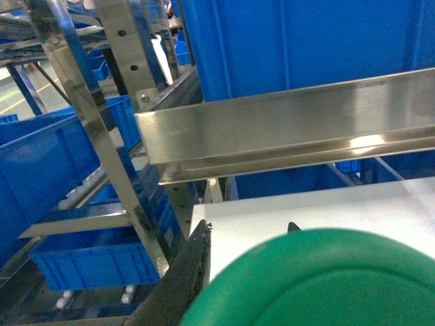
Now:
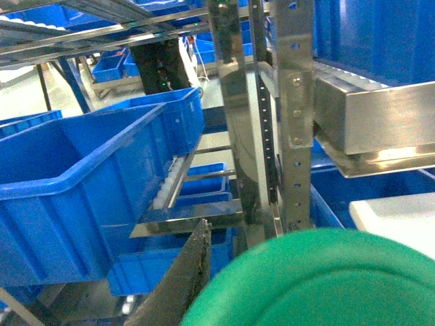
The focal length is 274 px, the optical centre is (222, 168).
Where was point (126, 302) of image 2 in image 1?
[62, 297]
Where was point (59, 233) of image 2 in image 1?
out of view
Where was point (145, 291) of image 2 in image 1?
[80, 286]
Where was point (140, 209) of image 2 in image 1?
[38, 211]
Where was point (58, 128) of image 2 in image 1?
out of view
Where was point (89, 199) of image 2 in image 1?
out of view
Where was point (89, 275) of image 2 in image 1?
out of view
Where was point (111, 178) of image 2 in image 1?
out of view
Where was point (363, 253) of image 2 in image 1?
on the gripper
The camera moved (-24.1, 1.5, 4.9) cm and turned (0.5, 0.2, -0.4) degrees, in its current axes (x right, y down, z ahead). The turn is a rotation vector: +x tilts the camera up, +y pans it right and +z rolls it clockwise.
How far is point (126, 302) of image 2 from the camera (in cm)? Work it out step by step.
In image 1: (62, 297)
Lens distortion: small
Without the rotation = (62, 297) rotated by (-0.5, -0.2, 0.4) degrees = (59, 299)
Disparity in x = 59 − 126 = -67 px
Pixels from centre = 59 − 222 = -163 px
Depth = (focal length × move right − pixels from centre × move ahead) ÷ disparity = (274 × (-24.1) − (-163) × 4.9) ÷ (-67) = (-6603.4 − (-798.7)) ÷ (-67) = -5804.7 ÷ (-67) = 86.6 cm
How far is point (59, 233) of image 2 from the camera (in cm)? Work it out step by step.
In image 1: out of view, so can't triangulate
Estimated depth ≈ 34.5 cm
